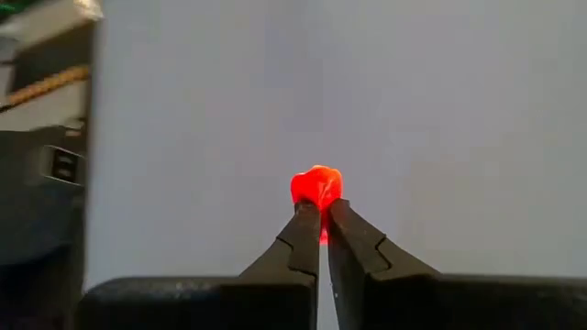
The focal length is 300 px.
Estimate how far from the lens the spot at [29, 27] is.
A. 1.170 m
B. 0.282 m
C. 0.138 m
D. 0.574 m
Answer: D
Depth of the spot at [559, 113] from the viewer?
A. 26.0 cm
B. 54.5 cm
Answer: A
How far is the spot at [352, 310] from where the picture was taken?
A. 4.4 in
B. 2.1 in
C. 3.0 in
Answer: C
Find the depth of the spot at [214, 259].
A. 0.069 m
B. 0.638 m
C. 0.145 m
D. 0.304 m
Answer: D
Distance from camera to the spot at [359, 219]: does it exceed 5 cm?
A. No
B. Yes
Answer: B
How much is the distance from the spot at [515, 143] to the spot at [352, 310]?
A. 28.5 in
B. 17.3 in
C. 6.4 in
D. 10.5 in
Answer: D
